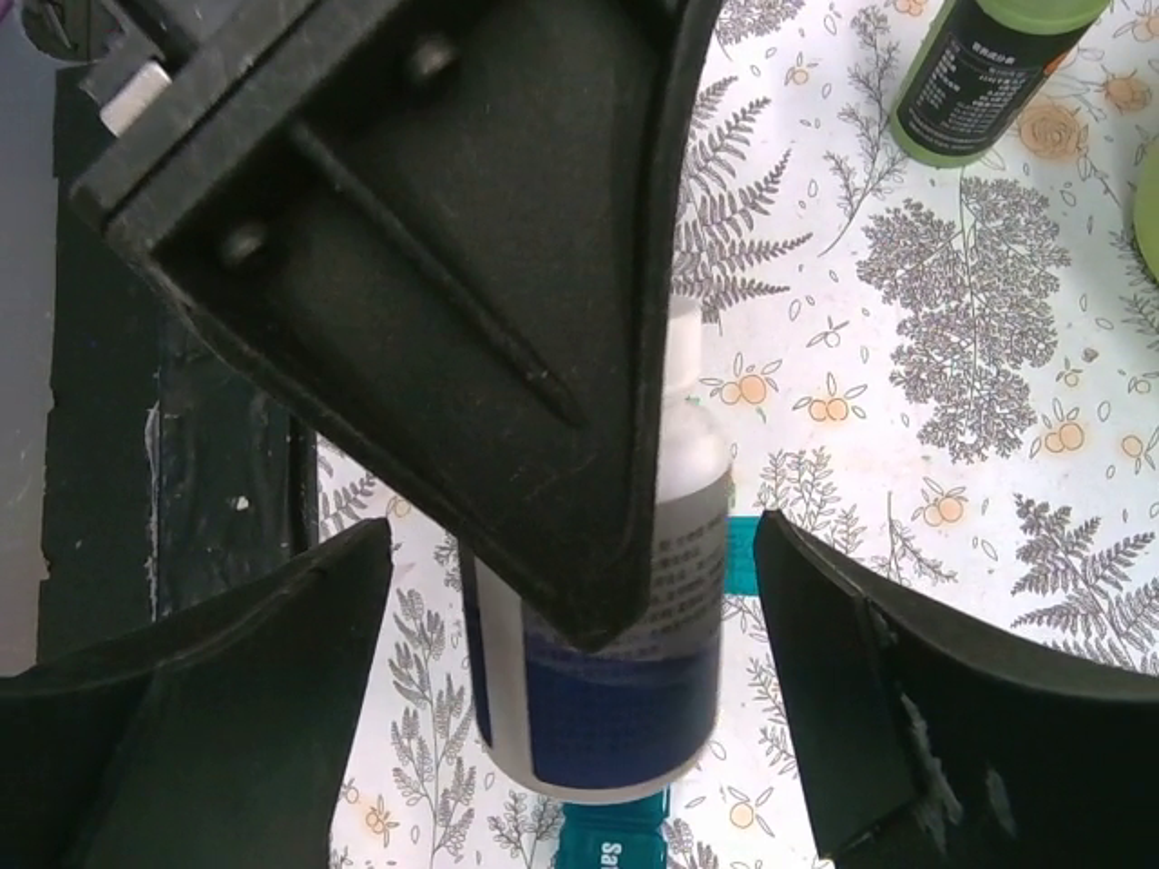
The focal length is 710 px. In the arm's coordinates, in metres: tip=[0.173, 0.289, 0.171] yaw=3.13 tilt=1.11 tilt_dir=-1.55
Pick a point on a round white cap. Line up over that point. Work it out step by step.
Round white cap: at (681, 353)
Going straight down, the gripper lands at: (573, 533)
Error right in the image ≈ 0.021 m
Error up in the image ≈ 0.023 m
Image right, in the arm's axes = (cos(yaw), sin(yaw)) = (cos(3.13), sin(3.13)) = (-1.000, 0.012)
Image up, in the arm's axes = (-sin(yaw), cos(yaw)) = (-0.012, -1.000)
Move = error right × image right + error up × image up = 0.021 × (-1.000, 0.012) + 0.023 × (-0.012, -1.000) = (-0.021, -0.023) m
New position = tip + move = (0.173, 0.289) + (-0.021, -0.023) = (0.152, 0.266) m
Distance to move = √((-0.021)² + (-0.023)²) = 0.031 m
Lined up to begin with (within 0.02 m)? 0.031 ≥ 0.02, so no
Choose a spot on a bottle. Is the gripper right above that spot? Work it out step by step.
Bottle: at (598, 728)
Going straight down, the gripper lands at: (573, 533)
Error right in the image ≈ 0.006 m
Error up in the image ≈ -0.035 m
Image right, in the arm's axes = (cos(yaw), sin(yaw)) = (cos(3.13), sin(3.13)) = (-1.000, 0.012)
Image up, in the arm's axes = (-sin(yaw), cos(yaw)) = (-0.012, -1.000)
Move = error right × image right + error up × image up = 0.006 × (-1.000, 0.012) + (-0.035) × (-0.012, -1.000) = (-0.006, 0.035) m
New position = tip + move = (0.173, 0.289) + (-0.006, 0.035) = (0.167, 0.324) m
Distance to move = √((-0.006)² + 0.035²) = 0.036 m
Lined up (within 0.02 m)? 0.036 ≥ 0.02, so no
